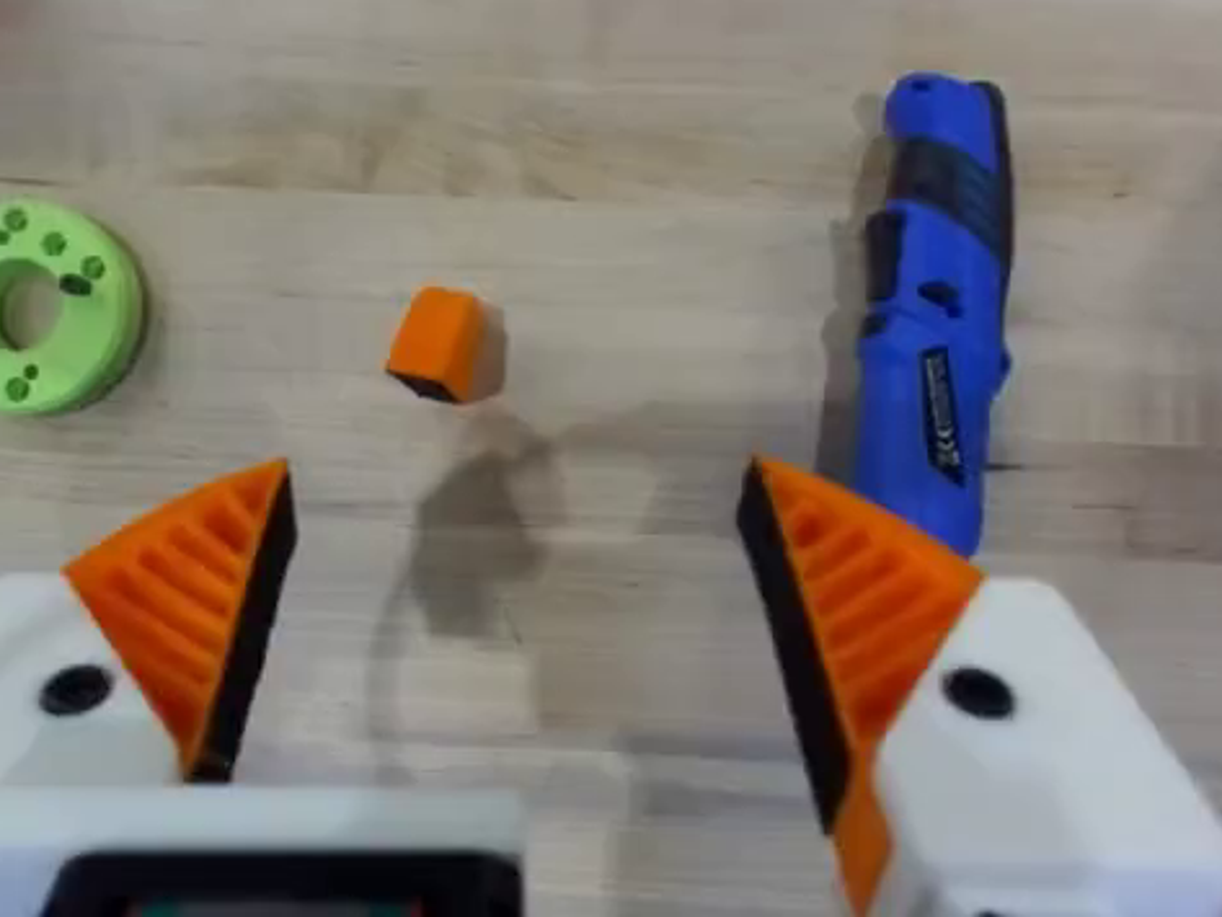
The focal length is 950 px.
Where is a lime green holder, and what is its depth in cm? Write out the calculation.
Position in the image: (29, 303)
Opposite edges: (29, 197), (29, 414)
Apparent size = 414 − 197 = 217 px
Real size ≈ 8.8 cm
Distance from the camera = focal length × real size / apparent size = 950 × 8.8 / 217 = 38.5 cm
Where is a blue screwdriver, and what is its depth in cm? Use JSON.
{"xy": [931, 412], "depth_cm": 34.2}
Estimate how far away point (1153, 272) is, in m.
0.386
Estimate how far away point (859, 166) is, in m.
0.393
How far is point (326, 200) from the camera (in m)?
0.399
